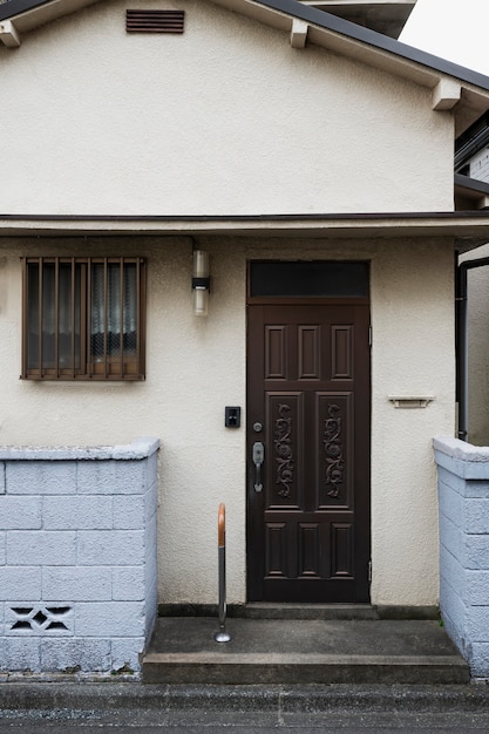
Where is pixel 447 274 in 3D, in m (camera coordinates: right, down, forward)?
(1.74, -0.79, 4.98)

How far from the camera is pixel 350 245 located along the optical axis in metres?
5.02

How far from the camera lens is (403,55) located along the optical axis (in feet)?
15.1

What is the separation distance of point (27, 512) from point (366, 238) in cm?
351

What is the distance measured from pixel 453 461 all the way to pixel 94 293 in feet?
10.7

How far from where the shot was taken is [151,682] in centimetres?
416

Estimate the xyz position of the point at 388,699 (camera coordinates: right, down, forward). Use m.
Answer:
(1.00, 2.30, 4.00)

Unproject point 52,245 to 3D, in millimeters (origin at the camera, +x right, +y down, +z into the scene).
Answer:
(-1667, -1052, 5016)

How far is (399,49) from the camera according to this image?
4.58 metres

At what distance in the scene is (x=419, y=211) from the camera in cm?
482

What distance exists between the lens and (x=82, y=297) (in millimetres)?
4988

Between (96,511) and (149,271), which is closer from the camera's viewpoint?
(96,511)

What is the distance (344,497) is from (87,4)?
4.75 meters

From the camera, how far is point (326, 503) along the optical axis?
5.05 metres

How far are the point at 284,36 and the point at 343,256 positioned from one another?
75.2 inches

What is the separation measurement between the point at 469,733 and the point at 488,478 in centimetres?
163

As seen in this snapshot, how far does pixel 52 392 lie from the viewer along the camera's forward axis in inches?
198

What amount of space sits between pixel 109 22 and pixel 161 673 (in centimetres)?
521

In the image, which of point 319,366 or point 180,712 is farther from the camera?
point 319,366

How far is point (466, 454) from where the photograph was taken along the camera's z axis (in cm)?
416

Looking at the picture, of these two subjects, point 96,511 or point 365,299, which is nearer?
point 96,511
